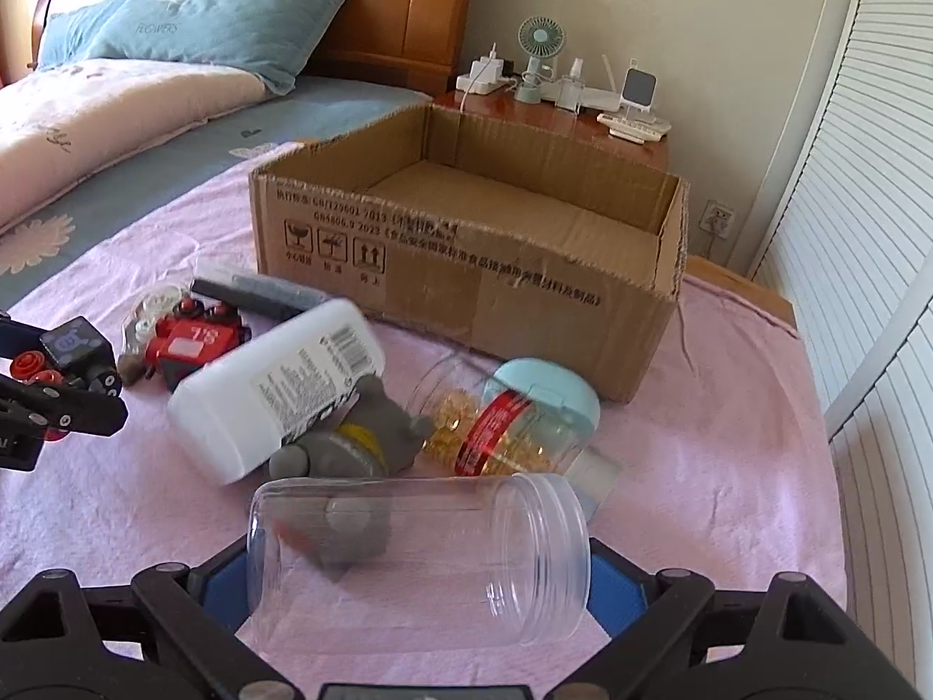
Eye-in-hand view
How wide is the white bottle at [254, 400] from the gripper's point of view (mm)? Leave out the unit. 42
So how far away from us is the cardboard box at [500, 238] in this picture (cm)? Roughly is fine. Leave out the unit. 25
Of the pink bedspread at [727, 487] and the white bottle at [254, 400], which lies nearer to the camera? white bottle
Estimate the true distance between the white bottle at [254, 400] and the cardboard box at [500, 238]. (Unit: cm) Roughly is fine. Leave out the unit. 14
